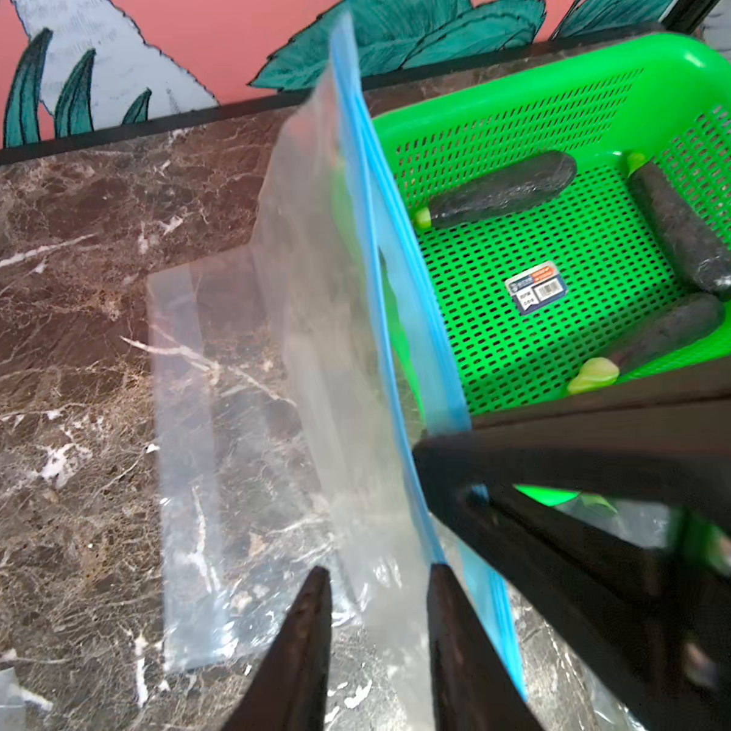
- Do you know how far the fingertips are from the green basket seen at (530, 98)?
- 35.3 cm.
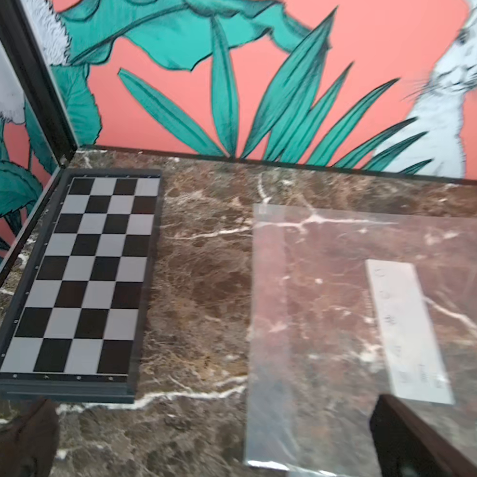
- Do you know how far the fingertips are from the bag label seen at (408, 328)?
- 31.4 cm.
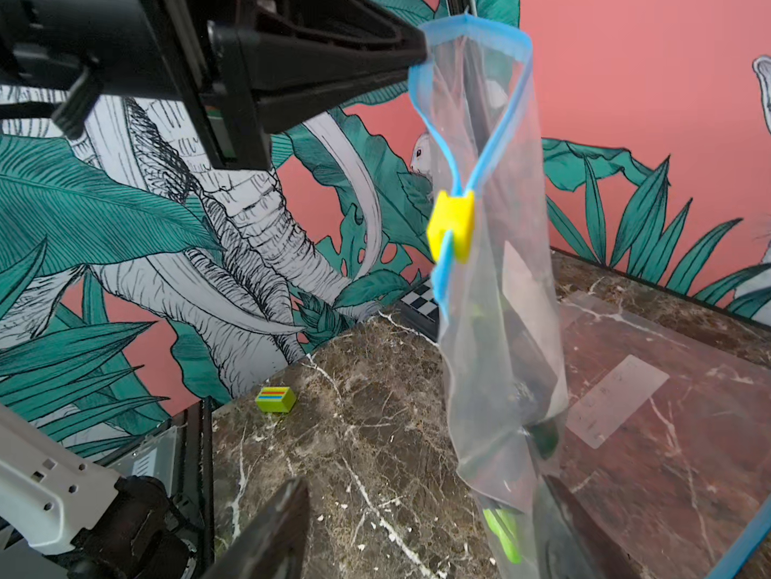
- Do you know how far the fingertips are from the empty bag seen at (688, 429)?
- 43.1 cm.
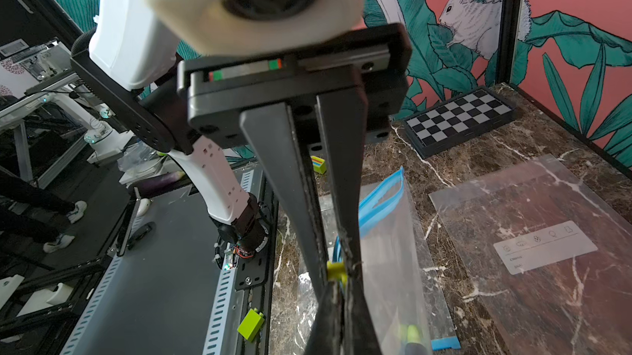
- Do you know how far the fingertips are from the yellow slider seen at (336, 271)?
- 0.7 cm.
